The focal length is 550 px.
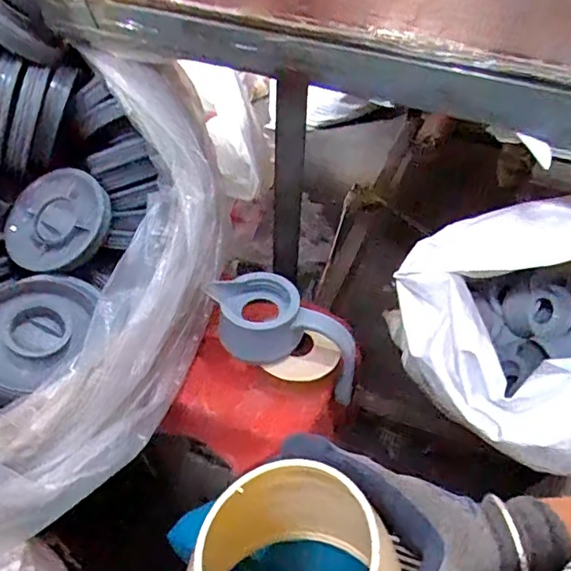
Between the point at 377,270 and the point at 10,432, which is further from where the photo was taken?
the point at 377,270

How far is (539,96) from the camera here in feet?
1.629

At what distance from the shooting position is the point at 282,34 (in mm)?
543

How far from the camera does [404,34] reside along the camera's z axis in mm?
525

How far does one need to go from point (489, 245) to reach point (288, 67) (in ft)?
1.088

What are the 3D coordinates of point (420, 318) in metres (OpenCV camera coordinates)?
(0.171, 0.041, 0.693)

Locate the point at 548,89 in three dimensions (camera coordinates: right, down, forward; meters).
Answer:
(0.235, -0.175, 0.491)

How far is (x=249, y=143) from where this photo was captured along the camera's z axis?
124.4cm

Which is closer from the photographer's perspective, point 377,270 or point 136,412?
point 136,412

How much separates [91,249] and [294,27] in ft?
1.205

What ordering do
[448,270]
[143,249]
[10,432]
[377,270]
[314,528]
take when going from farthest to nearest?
[377,270], [448,270], [143,249], [10,432], [314,528]

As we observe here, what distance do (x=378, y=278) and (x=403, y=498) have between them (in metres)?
0.938

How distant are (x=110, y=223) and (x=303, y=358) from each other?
0.308 meters

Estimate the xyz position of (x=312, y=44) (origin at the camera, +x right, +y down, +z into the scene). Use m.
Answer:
(0.027, -0.237, 0.540)

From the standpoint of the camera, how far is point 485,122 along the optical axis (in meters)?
0.537

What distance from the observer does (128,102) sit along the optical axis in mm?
630

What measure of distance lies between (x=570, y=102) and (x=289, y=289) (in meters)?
0.326

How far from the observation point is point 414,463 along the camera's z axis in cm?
101.2

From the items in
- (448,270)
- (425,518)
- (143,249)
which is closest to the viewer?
(425,518)

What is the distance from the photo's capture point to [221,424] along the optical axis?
0.594m

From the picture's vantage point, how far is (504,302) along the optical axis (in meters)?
0.890

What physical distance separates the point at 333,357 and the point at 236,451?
14.7 centimetres

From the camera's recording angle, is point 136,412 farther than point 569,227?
No
